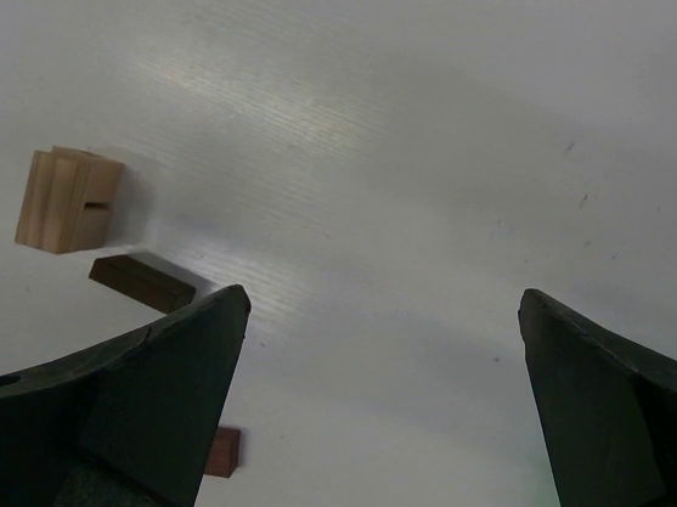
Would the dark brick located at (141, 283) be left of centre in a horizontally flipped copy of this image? no
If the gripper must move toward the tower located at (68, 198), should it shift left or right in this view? left
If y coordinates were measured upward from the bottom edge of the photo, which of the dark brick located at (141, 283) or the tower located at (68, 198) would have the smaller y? the dark brick
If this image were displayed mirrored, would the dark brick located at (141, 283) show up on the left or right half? right
